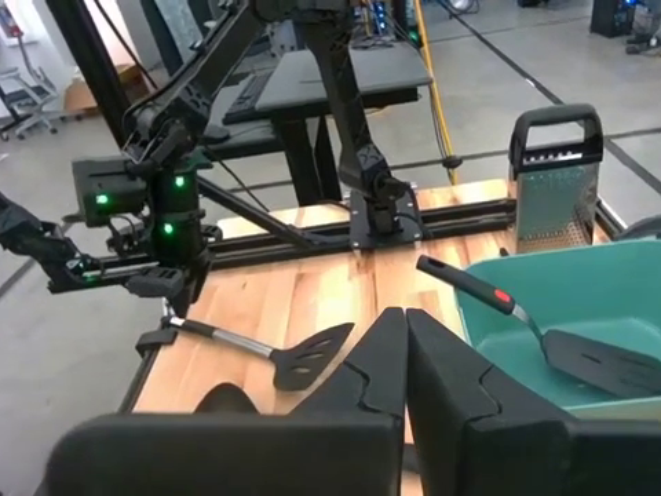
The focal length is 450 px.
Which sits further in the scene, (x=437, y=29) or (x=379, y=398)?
(x=437, y=29)

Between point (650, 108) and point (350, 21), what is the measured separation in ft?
11.313

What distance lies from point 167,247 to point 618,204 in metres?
2.356

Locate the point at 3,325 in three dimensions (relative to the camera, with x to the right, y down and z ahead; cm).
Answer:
(-166.4, 39.9, 240.9)

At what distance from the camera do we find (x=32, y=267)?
2.857 meters

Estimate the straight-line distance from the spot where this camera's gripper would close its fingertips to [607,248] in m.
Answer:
0.494

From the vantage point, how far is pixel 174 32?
493.7 cm

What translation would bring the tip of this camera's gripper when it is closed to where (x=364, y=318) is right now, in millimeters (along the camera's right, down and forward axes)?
(31, 86, 552)

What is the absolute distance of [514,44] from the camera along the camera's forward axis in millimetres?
4939

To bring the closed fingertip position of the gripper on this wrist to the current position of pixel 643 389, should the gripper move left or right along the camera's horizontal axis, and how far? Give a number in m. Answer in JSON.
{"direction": "right", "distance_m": 0.318}

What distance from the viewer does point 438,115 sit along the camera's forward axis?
54.17 inches

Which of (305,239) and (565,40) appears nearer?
(305,239)

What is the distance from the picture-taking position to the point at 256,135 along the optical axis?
1.229m

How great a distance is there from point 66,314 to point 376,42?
2.009m

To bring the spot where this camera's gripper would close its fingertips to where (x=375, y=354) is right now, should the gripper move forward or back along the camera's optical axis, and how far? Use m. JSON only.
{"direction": "back", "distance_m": 0.031}

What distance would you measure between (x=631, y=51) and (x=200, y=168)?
499.9cm

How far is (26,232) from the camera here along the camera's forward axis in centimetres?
78.1

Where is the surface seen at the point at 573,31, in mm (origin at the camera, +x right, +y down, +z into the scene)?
(2819, -2517, 4927)

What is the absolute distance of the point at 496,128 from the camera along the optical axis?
3.250 m

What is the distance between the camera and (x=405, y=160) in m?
3.068

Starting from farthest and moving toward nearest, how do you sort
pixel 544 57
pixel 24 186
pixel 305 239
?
pixel 544 57 > pixel 24 186 > pixel 305 239

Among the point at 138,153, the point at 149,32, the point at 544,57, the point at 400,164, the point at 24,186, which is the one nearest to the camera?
the point at 138,153

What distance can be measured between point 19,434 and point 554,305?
6.614 ft

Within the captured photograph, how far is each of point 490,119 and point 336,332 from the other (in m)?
3.288

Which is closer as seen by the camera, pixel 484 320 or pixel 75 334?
pixel 484 320

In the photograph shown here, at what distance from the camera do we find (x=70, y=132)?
523.6cm

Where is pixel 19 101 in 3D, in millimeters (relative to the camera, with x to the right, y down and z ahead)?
(-3658, -1737, 5584)
